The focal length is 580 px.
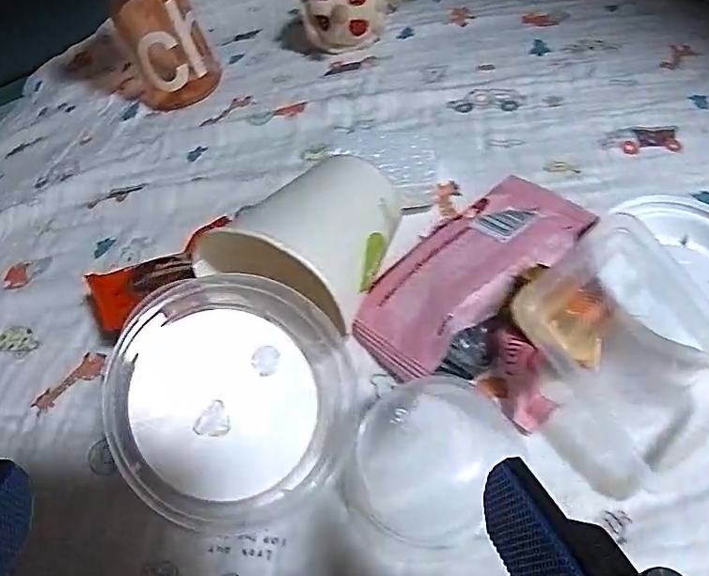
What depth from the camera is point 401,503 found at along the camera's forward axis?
20.3cm

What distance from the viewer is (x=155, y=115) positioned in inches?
19.70

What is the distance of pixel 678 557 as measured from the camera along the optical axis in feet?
0.52

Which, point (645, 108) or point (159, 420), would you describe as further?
point (645, 108)

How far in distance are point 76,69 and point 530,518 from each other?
77.6cm

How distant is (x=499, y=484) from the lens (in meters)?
0.11

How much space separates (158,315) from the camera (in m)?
0.20

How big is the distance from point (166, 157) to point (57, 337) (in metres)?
0.18

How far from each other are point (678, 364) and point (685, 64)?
280 millimetres

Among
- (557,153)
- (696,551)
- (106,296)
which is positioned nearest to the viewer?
(696,551)

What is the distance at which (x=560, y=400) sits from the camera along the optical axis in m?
0.22

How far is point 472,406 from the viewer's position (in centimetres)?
22.5

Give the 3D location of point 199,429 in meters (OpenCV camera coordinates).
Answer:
(-0.056, 0.052, 0.202)

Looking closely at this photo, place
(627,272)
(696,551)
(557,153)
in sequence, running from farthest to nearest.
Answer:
(557,153), (627,272), (696,551)

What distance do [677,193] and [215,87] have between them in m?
0.40

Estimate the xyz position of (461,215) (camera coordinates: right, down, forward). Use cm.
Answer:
(5.4, -3.6, 28.8)

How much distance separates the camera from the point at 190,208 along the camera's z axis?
0.37 metres

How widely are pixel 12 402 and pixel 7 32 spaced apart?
0.66 meters

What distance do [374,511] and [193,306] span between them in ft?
0.33

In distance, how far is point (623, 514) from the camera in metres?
0.18

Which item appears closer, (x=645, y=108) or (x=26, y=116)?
(x=645, y=108)

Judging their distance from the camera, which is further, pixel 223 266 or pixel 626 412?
pixel 223 266

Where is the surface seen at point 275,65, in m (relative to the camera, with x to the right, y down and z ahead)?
(-0.068, -0.208, 0.508)
